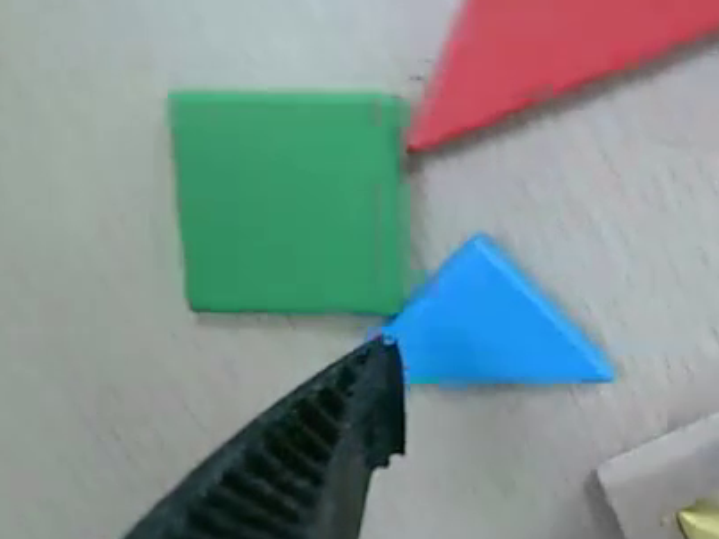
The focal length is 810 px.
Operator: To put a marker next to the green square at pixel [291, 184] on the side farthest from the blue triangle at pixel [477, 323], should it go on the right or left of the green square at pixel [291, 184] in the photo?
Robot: left
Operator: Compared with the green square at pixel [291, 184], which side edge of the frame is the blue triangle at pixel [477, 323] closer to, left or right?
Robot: right
